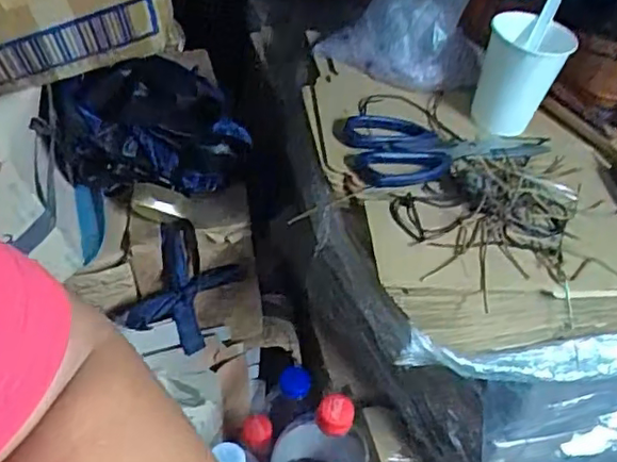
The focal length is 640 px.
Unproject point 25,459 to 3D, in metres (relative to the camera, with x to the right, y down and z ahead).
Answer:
(-0.097, 0.078, 0.219)

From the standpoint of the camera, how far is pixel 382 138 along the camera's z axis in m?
0.52

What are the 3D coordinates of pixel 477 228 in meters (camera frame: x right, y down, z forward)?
(0.122, -0.002, 0.461)

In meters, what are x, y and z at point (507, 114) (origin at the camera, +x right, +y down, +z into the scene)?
(0.169, -0.099, 0.543)

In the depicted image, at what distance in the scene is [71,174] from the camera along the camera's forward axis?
1.908 ft

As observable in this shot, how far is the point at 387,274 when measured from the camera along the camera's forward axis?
0.42m

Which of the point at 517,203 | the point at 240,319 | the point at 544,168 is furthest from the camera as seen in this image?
the point at 240,319

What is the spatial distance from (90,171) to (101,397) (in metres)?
0.38

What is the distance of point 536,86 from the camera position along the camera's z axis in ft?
1.73

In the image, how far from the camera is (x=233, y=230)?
0.56 meters

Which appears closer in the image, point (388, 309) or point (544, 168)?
point (388, 309)

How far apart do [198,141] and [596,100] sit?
1.184 feet

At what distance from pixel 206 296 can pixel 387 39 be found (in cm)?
29.3

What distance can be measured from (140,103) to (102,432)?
14.28 inches

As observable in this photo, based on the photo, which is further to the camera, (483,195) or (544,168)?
(544,168)

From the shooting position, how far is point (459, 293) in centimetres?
42.5

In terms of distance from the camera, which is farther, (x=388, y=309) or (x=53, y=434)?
(x=388, y=309)

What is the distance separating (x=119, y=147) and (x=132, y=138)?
0.044 feet

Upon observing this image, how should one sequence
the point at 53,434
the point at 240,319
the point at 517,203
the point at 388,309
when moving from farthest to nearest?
the point at 240,319 → the point at 517,203 → the point at 388,309 → the point at 53,434

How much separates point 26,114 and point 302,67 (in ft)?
0.84

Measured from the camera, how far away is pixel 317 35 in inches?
24.94

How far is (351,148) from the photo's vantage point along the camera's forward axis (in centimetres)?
50.6

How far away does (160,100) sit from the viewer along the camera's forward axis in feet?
1.75
